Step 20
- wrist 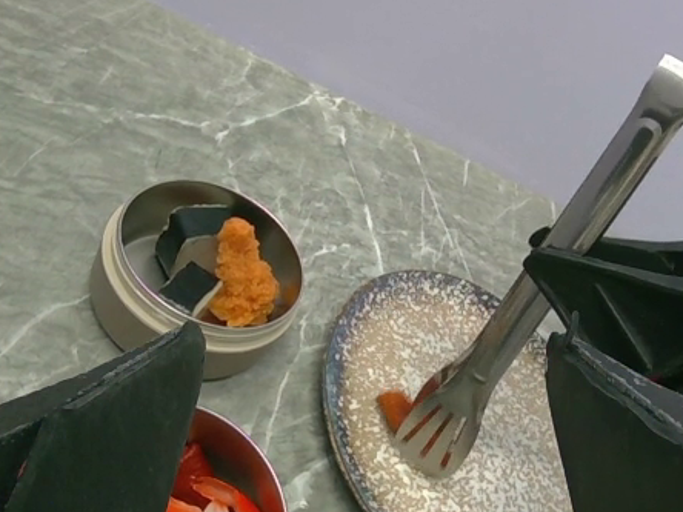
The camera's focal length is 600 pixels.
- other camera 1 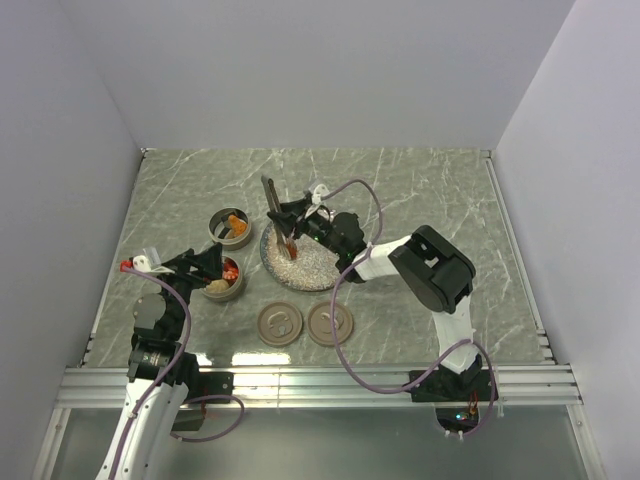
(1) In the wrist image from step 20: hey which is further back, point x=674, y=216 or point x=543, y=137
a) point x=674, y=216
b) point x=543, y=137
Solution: a)
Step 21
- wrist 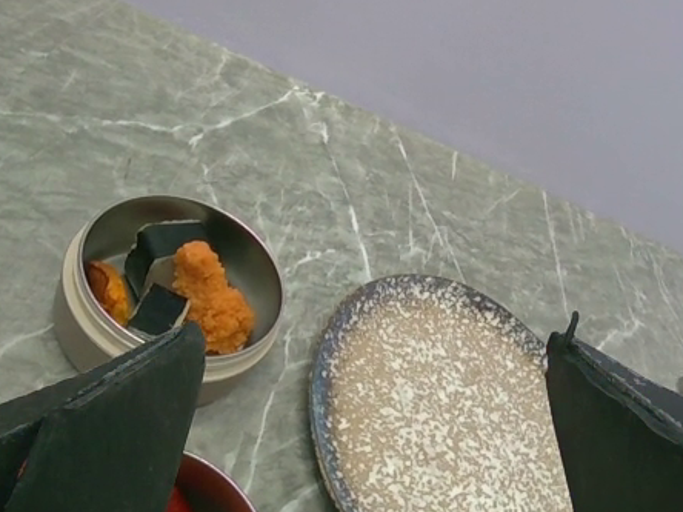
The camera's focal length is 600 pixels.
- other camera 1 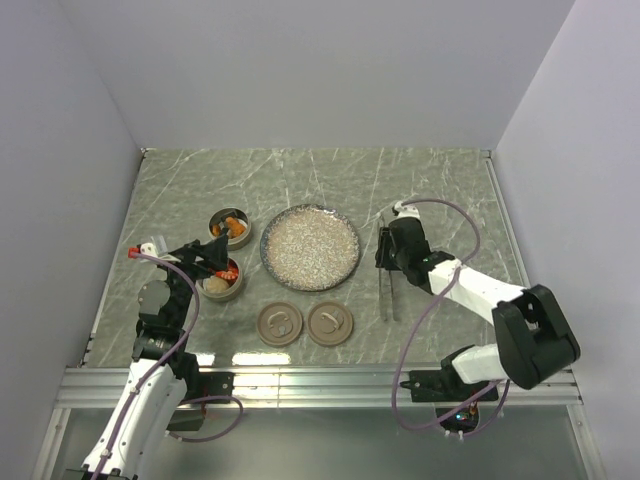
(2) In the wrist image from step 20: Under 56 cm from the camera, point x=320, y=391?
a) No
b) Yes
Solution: b)
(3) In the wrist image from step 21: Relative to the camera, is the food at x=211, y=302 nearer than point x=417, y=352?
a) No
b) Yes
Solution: b)
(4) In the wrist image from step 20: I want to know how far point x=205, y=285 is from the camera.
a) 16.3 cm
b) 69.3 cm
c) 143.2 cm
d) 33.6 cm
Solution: d)
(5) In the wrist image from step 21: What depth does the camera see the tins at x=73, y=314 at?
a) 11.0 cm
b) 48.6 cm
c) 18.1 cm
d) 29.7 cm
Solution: d)
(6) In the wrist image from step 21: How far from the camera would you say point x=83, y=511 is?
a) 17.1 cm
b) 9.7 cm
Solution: b)
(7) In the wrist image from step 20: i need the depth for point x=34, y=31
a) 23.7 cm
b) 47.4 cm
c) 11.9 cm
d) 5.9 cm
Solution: b)
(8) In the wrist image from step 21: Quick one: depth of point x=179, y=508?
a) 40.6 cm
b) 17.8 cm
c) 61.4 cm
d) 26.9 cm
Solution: d)
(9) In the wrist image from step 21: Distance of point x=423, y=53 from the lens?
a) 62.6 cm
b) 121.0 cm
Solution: a)
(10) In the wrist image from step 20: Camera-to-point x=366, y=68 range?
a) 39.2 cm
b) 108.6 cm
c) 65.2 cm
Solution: c)
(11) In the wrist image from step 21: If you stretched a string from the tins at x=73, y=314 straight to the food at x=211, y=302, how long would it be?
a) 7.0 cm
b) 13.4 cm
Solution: a)
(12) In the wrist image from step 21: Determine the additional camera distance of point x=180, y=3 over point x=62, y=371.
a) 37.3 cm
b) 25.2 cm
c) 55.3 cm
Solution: b)
